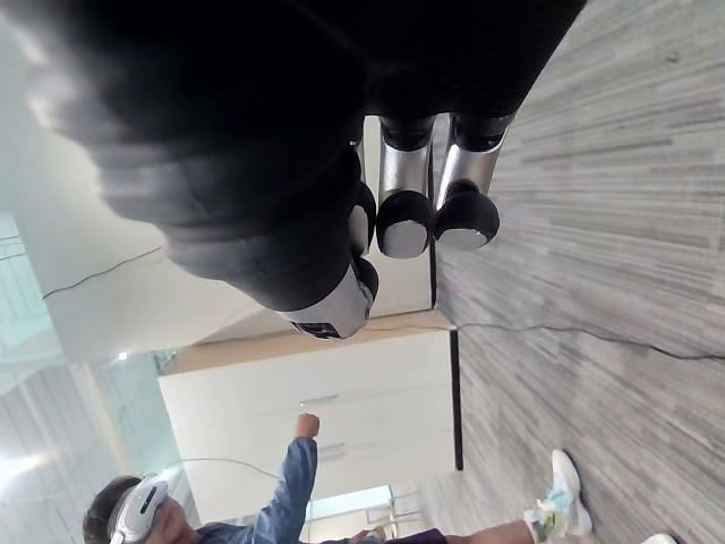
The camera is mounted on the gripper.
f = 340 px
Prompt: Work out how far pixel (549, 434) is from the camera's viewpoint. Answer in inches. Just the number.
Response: 46.4

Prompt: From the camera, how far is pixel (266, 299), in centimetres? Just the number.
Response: 8.3

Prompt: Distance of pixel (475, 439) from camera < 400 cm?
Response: Yep

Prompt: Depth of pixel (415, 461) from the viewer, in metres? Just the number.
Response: 2.036

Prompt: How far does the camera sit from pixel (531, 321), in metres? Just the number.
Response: 1.295

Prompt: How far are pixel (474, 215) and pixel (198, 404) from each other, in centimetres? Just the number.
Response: 213.8

